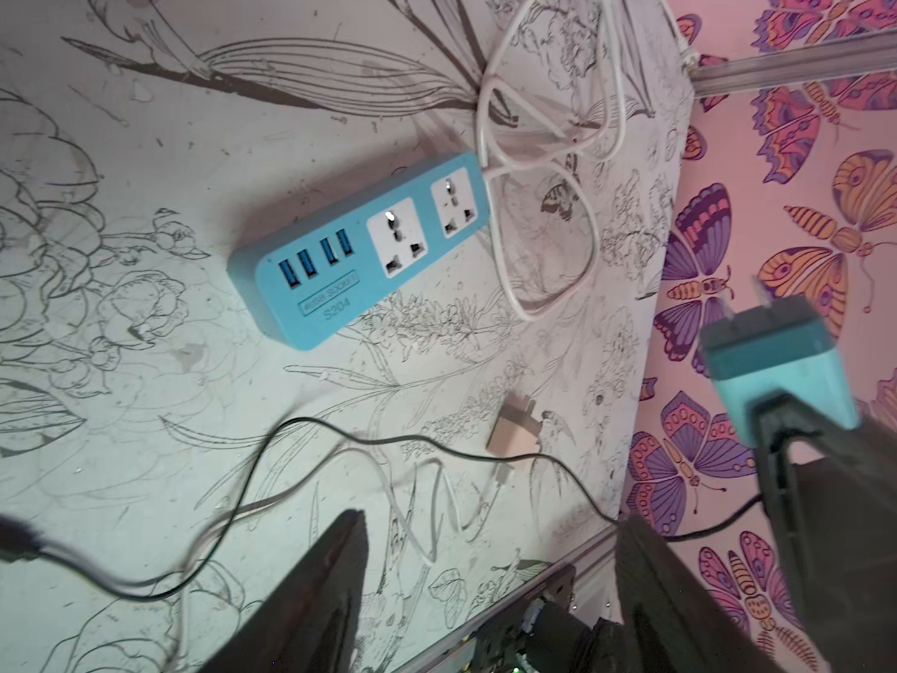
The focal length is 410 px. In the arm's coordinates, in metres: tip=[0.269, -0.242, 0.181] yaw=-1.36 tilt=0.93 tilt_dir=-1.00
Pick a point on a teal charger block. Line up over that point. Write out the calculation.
Teal charger block: pixel (770, 350)
Spot straight below the gripper: (220, 372)
Error right in the picture ~ 0.106 m
Error up in the picture ~ 0.024 m
Picture right, in the arm's axes = (cos(yaw), sin(yaw)) = (cos(-1.36), sin(-1.36)) = (0.209, -0.978)
Picture up, in the arm's axes = (-sin(yaw), cos(yaw)) = (0.978, 0.209)
Move = error right * picture right + error up * picture up = 0.106 * (0.209, -0.978) + 0.024 * (0.978, 0.209) = (0.046, -0.099) m
New position = tip + move = (0.269, -0.242) + (0.046, -0.099) = (0.315, -0.341) m
Distance to move = sqrt(0.046**2 + (-0.099)**2) = 0.109 m
Lined up already (within 0.02 m)? 0.109 >= 0.02, so no
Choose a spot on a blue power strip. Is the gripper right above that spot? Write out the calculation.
Blue power strip: pixel (321, 271)
Spot straight below the gripper: (220, 372)
Error right in the picture ~ 0.037 m
Error up in the picture ~ 0.045 m
Picture right, in the arm's axes = (cos(yaw), sin(yaw)) = (cos(-1.36), sin(-1.36)) = (0.209, -0.978)
Picture up, in the arm's axes = (-sin(yaw), cos(yaw)) = (0.978, 0.209)
Move = error right * picture right + error up * picture up = 0.037 * (0.209, -0.978) + 0.045 * (0.978, 0.209) = (0.052, -0.027) m
New position = tip + move = (0.269, -0.242) + (0.052, -0.027) = (0.321, -0.269) m
Distance to move = sqrt(0.052**2 + (-0.027)**2) = 0.059 m
Lined up (within 0.02 m)? 0.059 >= 0.02, so no
